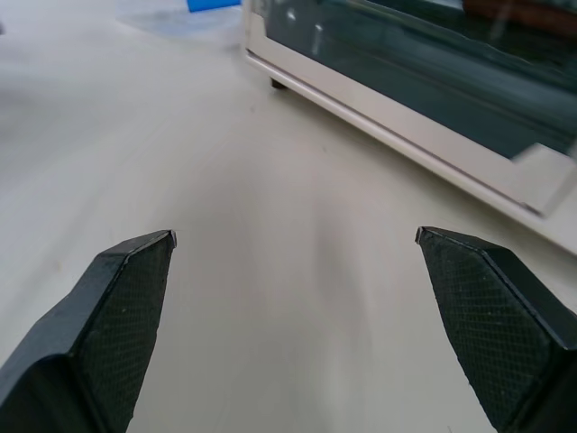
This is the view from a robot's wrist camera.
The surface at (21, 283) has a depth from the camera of 16.2 cm.
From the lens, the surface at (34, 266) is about 17.0 cm away.
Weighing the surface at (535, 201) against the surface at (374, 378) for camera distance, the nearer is the surface at (374, 378).
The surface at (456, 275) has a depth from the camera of 8.2 cm.
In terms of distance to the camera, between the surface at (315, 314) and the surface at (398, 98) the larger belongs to the surface at (398, 98).
